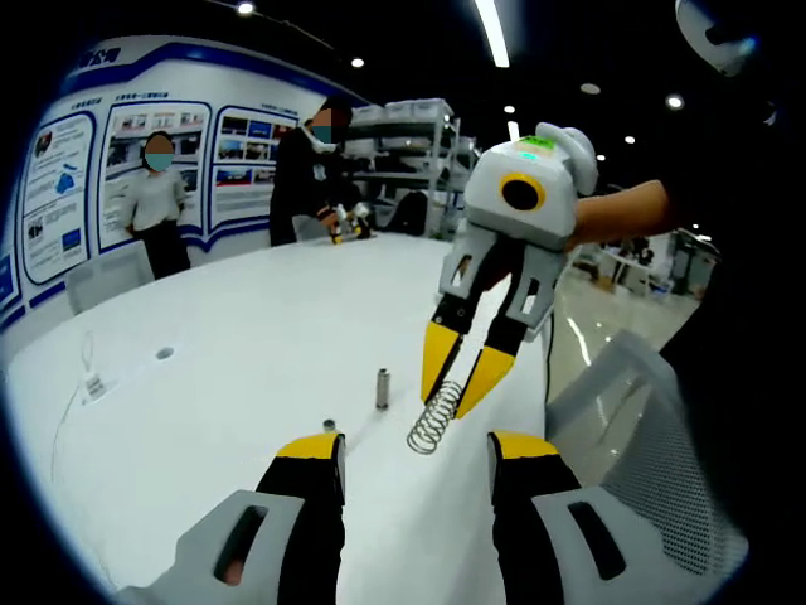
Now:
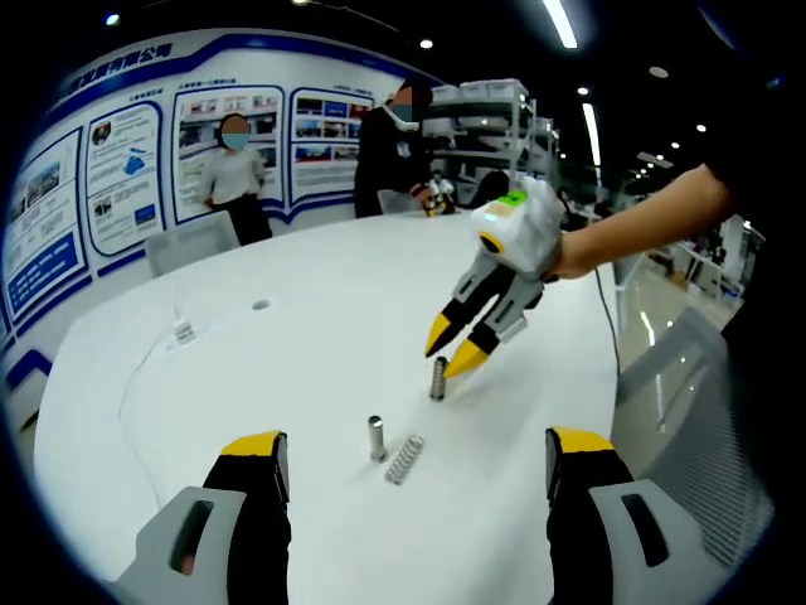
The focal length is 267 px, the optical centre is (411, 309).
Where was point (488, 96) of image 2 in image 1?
[411, 116]
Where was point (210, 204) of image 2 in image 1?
[131, 231]
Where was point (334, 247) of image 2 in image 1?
[242, 282]
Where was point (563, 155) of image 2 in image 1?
hidden
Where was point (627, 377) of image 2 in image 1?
[562, 403]
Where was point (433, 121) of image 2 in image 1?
[356, 142]
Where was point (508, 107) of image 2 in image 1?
[431, 127]
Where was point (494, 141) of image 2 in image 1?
[414, 162]
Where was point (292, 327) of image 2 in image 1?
[194, 379]
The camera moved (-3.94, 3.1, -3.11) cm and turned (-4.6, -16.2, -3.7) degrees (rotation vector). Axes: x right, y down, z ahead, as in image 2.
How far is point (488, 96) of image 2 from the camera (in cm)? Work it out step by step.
Match in image 1: (411, 116)
Lens distortion: too large to triangulate
Estimated depth ≈ 181.2 cm
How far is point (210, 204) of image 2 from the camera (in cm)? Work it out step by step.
Match in image 1: (131, 231)
Lens distortion: too large to triangulate
Estimated depth ≈ 145.1 cm
